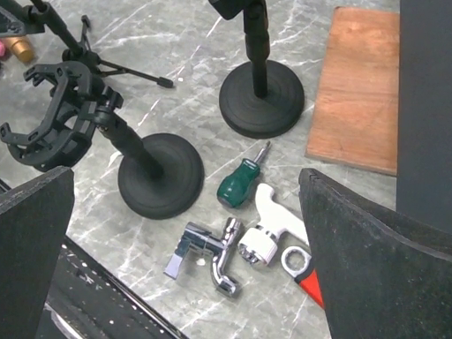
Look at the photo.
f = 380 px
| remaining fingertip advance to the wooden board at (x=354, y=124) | 8.5 inches |
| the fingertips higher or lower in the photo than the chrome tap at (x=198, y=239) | higher |
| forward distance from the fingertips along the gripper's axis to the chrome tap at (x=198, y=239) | 3.8 inches |
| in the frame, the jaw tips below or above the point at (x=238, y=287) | above |
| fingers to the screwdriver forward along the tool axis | 5.6 inches |
